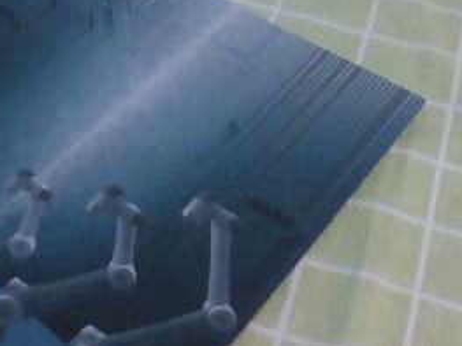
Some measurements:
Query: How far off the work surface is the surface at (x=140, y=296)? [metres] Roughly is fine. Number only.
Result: 0.00
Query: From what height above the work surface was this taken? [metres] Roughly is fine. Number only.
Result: 0.33
